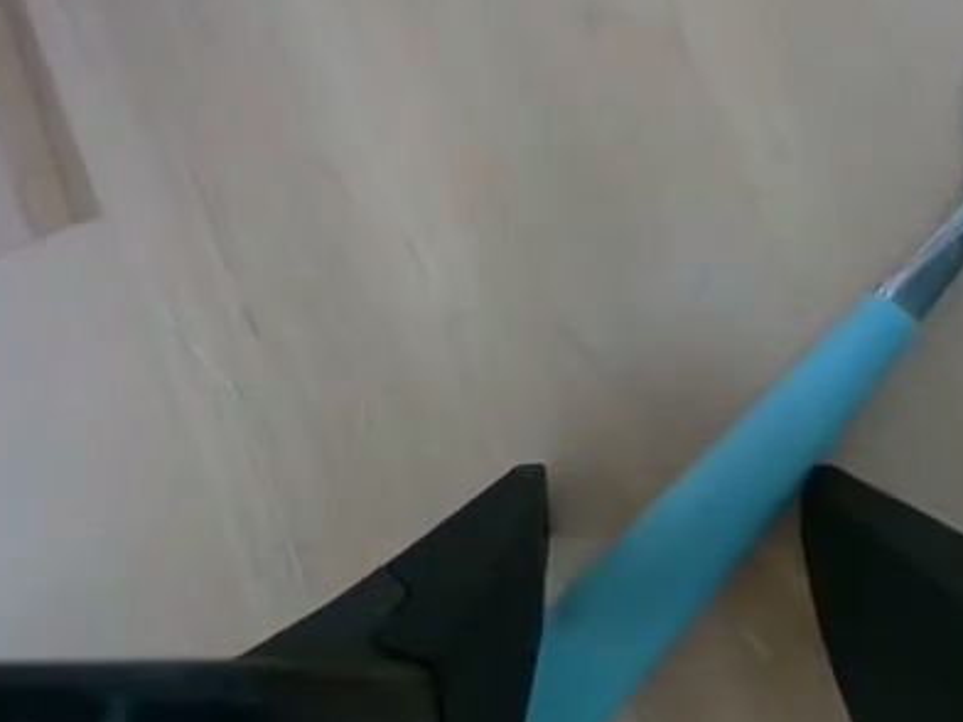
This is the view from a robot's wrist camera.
Suppose the light blue handle and a cup placed at the exact middle of the image trade positions. Which way does the cup travel, left or right?

Right

Suppose a toy car drives from the light blue handle straight to the photo's right side. Does it have to cross the middle of the photo?

No

